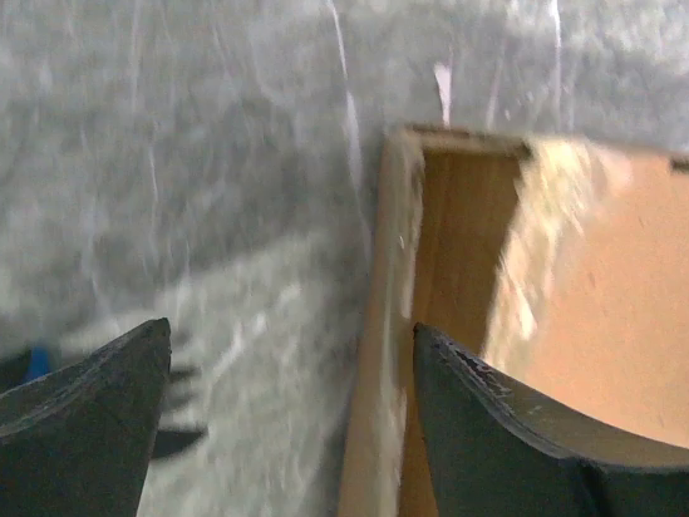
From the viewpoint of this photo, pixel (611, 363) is 19.4cm away.
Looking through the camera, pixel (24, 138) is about 13.2cm away.
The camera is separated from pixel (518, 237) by 15.4cm.
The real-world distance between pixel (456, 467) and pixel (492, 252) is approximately 7.1cm.
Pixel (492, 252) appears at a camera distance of 15.9cm.
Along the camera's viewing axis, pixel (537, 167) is 15.0cm out.
